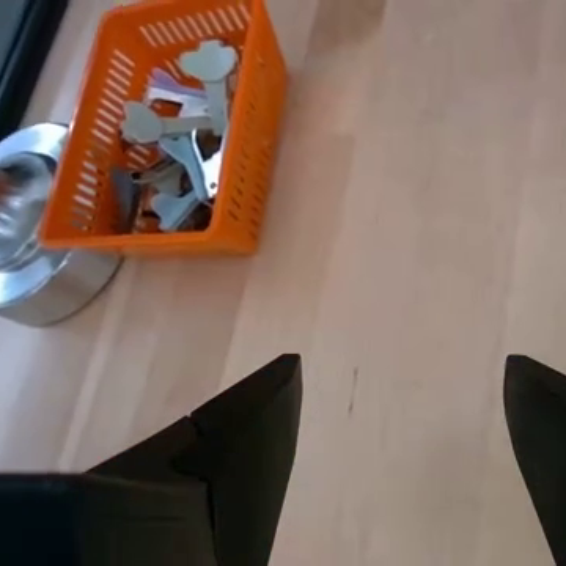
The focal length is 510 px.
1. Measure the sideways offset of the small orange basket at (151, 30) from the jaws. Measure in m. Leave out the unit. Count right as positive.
-0.136
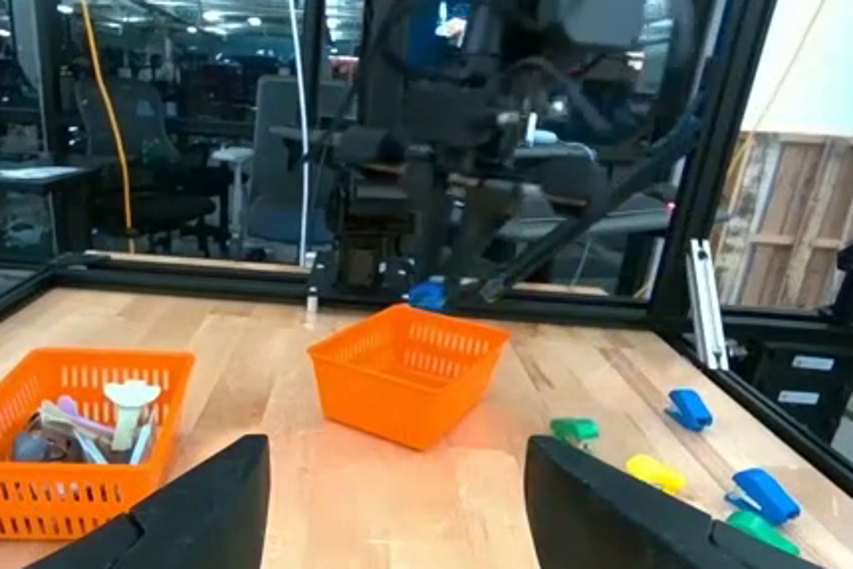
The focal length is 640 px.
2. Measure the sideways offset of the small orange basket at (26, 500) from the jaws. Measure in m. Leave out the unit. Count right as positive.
-0.171
